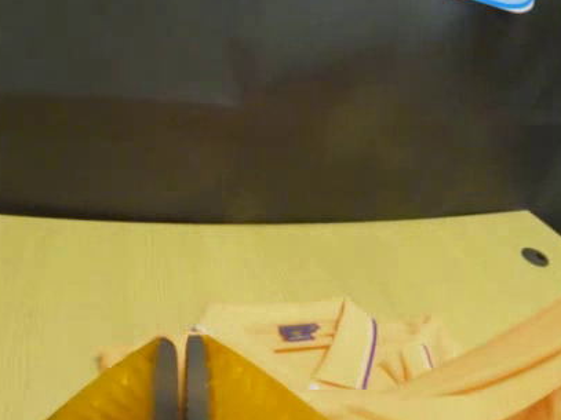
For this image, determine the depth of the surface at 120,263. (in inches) That's 18.3 in.
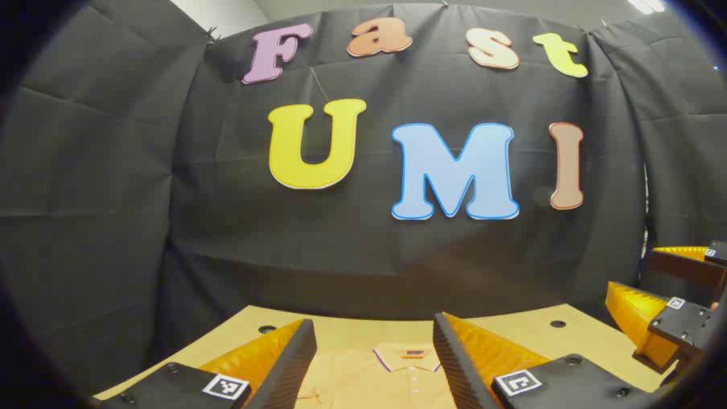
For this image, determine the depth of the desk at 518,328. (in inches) That's 23.2 in.
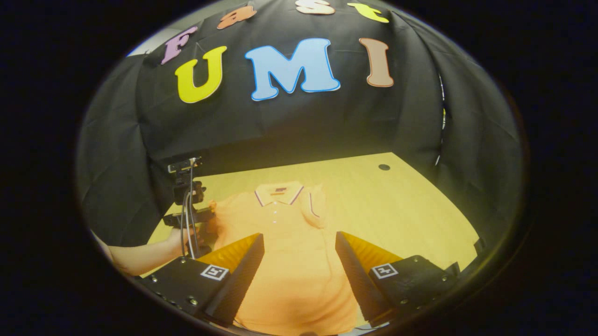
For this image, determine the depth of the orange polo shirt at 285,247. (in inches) That's 12.6 in.
